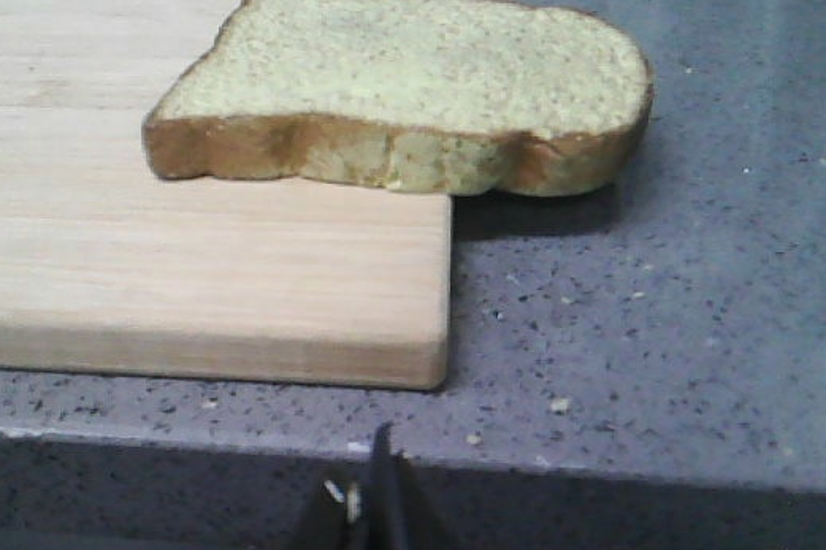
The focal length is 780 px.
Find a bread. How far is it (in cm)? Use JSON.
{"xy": [414, 86], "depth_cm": 23.3}
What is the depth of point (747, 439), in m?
0.167
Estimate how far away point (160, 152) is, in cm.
22.2
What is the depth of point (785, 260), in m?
0.216
